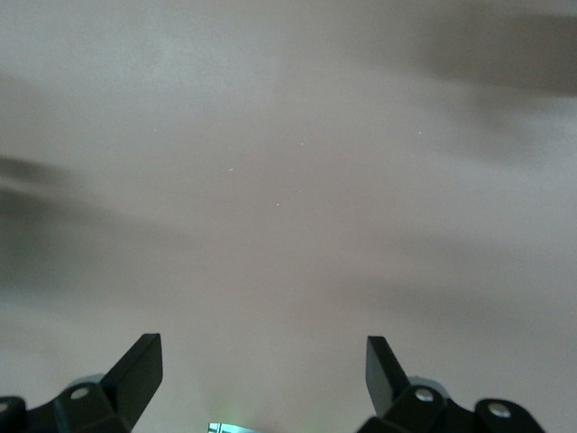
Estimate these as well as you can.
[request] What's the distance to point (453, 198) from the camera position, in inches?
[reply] About 20 inches.
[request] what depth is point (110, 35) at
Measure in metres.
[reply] That's 0.50 metres.
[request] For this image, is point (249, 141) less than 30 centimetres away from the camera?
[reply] no
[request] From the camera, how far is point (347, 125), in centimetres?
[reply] Roughly 51 centimetres.
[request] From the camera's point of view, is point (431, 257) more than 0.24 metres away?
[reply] yes
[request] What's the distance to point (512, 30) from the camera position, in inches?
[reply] Roughly 18 inches from the viewpoint.
